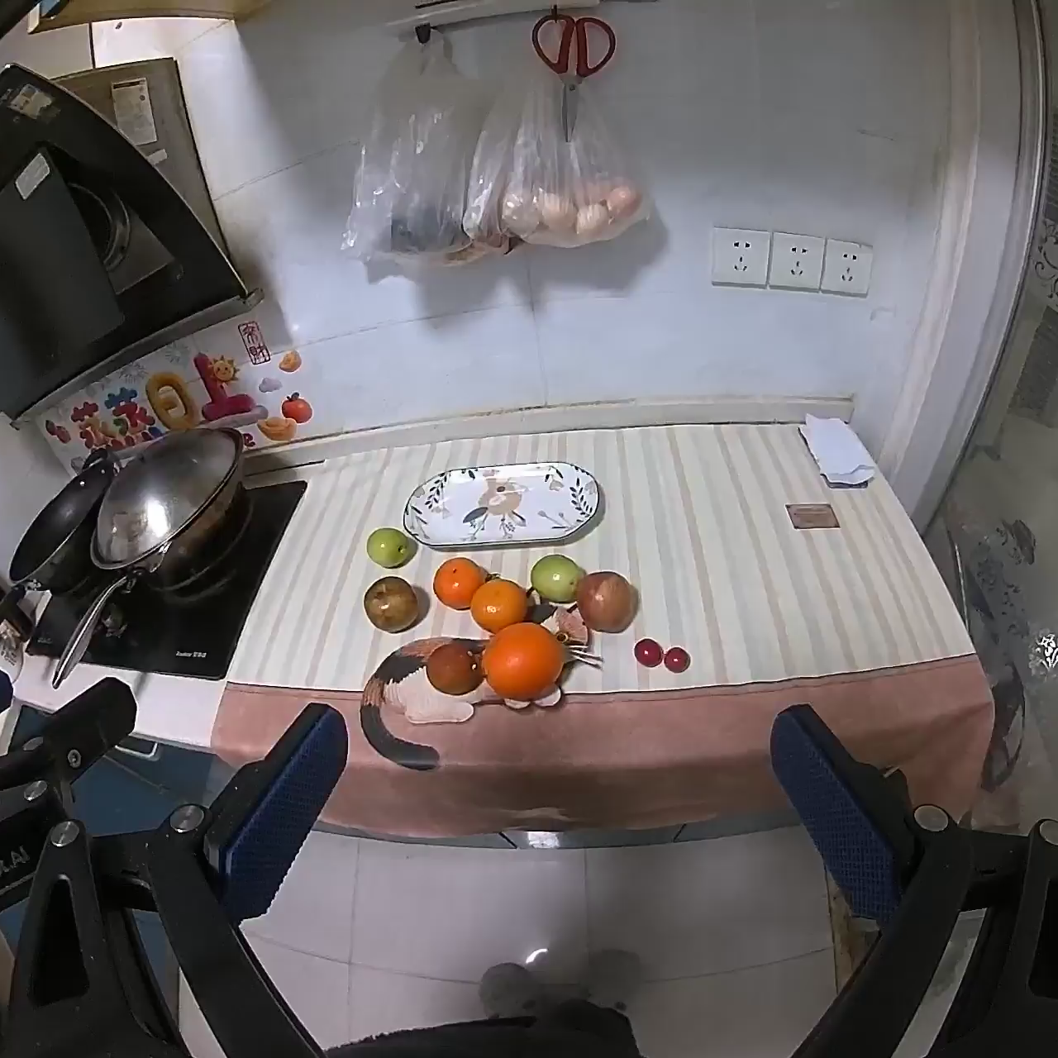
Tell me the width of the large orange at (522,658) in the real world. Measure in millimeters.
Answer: 82 mm
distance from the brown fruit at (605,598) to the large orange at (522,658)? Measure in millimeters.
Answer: 113 mm
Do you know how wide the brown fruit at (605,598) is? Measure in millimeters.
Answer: 66 mm
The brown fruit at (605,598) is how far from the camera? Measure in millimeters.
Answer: 550 mm
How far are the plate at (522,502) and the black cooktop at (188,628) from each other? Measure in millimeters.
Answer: 566 mm
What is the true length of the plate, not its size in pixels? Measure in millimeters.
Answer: 281 mm
